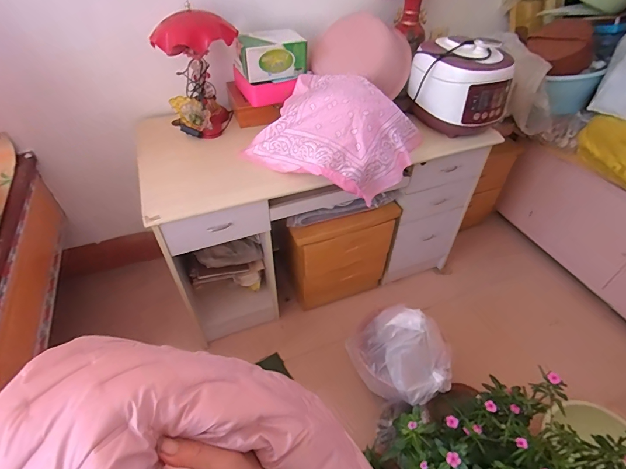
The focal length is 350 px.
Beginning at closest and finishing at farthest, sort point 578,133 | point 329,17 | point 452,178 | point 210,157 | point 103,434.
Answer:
1. point 103,434
2. point 210,157
3. point 452,178
4. point 578,133
5. point 329,17

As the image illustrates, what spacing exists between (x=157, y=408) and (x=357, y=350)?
1008 millimetres

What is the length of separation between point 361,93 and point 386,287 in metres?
0.920

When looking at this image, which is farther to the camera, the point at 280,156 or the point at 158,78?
the point at 158,78

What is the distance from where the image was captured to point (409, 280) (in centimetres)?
170.3

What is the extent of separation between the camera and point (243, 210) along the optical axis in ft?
3.434

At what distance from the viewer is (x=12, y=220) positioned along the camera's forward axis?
104.9cm

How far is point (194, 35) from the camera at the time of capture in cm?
109.8

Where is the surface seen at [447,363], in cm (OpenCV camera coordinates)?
(44.1, 42.2, 115.2)

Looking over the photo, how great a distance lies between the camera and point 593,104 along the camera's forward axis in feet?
4.524

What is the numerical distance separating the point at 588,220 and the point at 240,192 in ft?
4.920

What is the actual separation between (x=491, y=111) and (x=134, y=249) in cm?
167.5

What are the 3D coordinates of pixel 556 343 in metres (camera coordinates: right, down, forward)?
(1.078, 0.483, 1.559)

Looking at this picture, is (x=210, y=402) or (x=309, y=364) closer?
(x=210, y=402)

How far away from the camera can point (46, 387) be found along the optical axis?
31.5 centimetres

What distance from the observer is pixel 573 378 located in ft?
4.826

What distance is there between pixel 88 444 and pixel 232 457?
0.105 meters

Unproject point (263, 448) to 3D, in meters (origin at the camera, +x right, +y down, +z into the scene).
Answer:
(-0.043, 0.184, 0.301)

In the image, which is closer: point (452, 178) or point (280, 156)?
point (280, 156)

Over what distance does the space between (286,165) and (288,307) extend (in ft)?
2.533

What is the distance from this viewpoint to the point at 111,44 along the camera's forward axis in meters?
1.042

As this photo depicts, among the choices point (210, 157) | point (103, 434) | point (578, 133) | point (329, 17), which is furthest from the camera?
point (329, 17)

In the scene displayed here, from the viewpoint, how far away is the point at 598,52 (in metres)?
1.424
